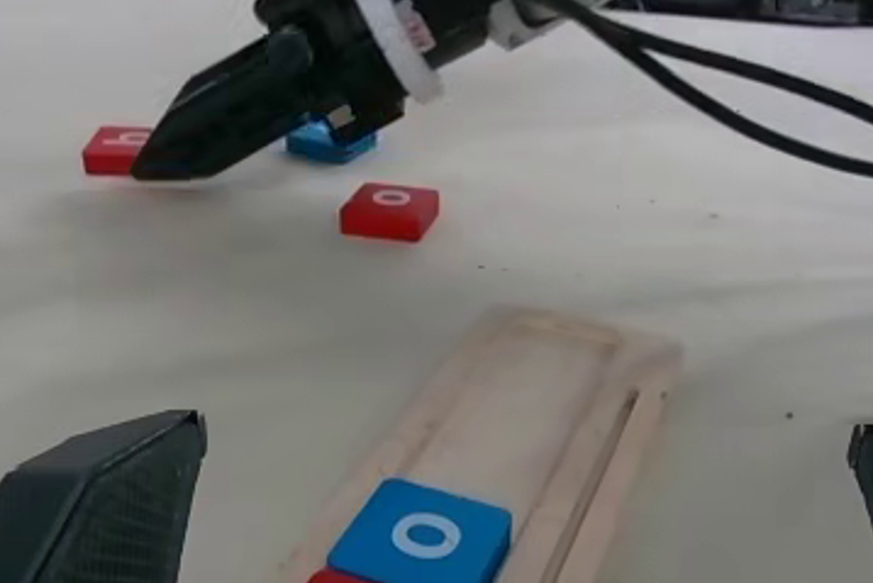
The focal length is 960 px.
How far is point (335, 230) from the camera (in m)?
0.332
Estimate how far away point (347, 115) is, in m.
0.340
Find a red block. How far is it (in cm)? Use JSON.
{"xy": [384, 213], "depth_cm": 32.3}
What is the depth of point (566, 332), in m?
0.272
